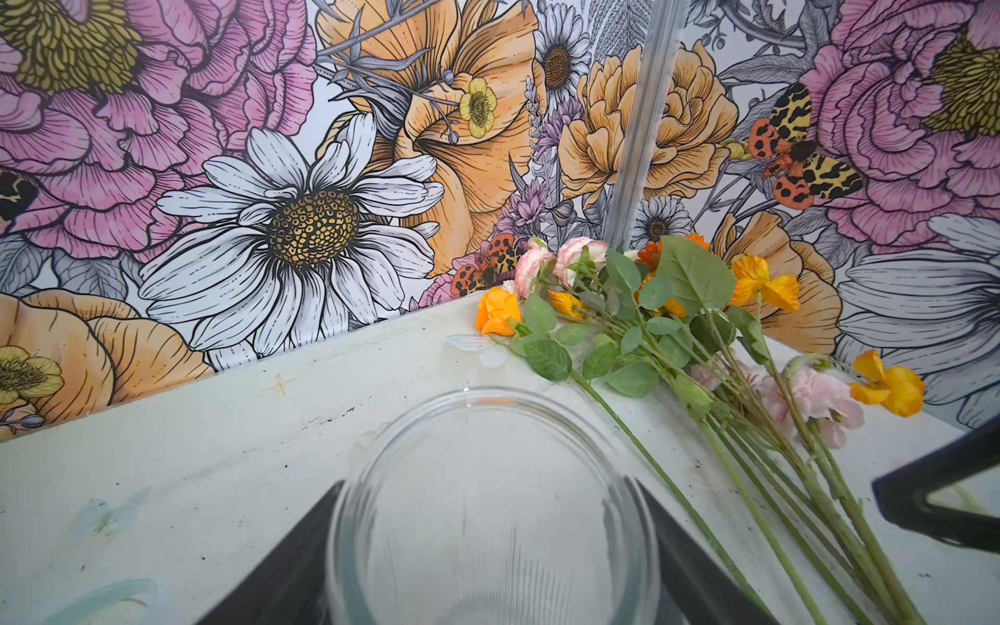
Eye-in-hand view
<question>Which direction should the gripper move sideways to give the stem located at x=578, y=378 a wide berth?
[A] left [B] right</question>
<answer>A</answer>
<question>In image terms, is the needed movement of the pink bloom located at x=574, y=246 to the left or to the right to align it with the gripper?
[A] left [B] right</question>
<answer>A</answer>
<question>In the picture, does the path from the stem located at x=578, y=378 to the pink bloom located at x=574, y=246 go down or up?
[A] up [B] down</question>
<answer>A</answer>
